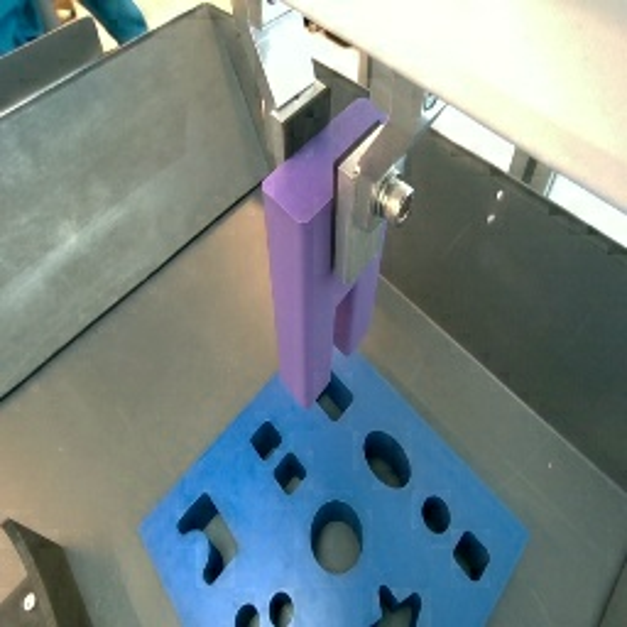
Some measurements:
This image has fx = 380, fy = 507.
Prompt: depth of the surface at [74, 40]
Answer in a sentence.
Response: The depth is 0.59m.

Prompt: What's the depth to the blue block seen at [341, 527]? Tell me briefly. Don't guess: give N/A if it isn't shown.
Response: 0.35m from the camera.

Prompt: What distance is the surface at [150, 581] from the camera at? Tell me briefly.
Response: Roughly 0.35m from the viewpoint.

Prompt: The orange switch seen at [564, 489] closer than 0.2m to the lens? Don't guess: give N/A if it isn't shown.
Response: N/A

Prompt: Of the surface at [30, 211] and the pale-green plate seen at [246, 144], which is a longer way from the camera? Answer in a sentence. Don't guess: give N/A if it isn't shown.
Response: N/A

